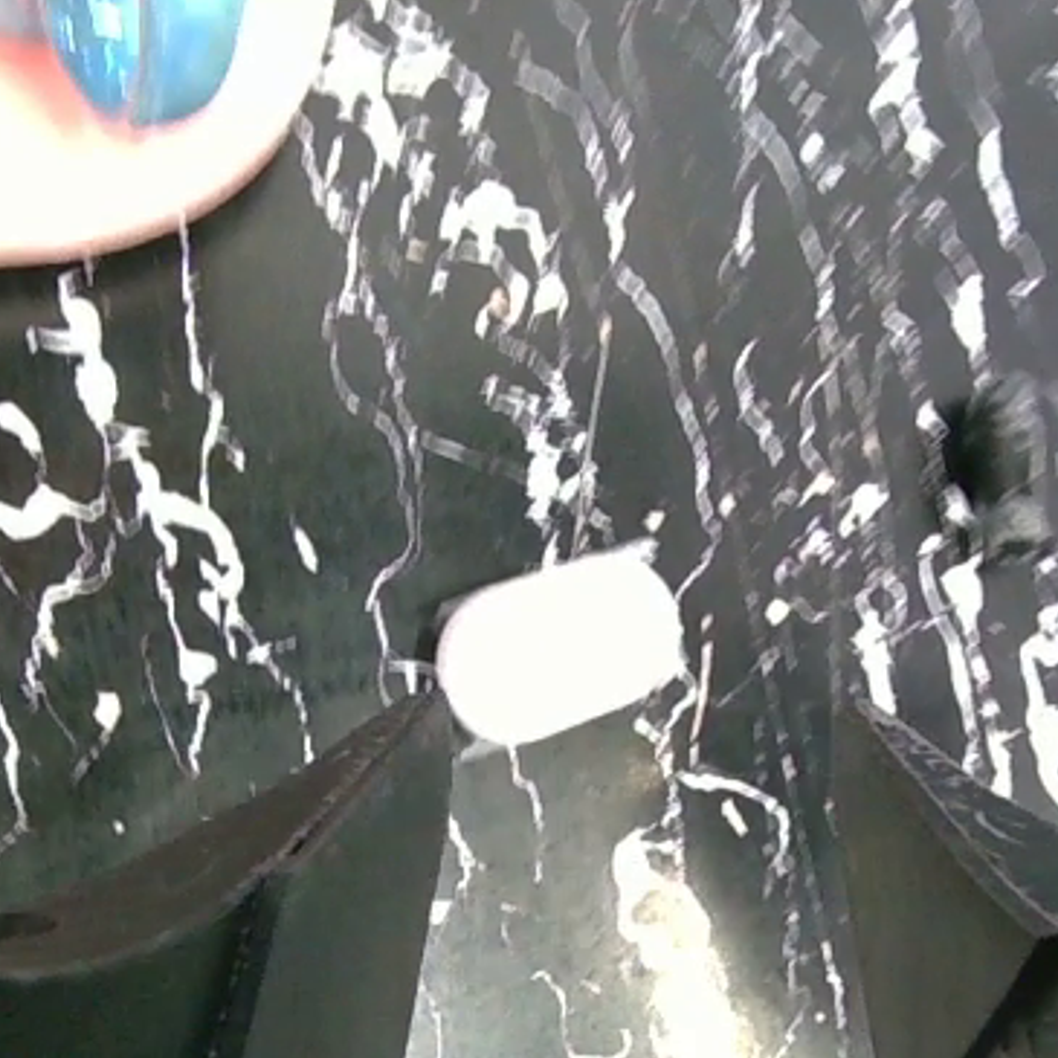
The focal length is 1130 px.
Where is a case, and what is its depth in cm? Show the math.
Pixel: (557, 647)
Endpoints: (442, 687), (679, 608)
Size in pixels = √((679 − 442)² + (687 − 608)²) = 250 px
Actual size ≈ 6.8 cm
Distance = focal length × actual size ÷ size in pixels = 1130 × 6.8 ÷ 250 = 30.7 cm
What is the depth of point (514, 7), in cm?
35.3
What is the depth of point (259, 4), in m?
0.278
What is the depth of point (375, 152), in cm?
31.7
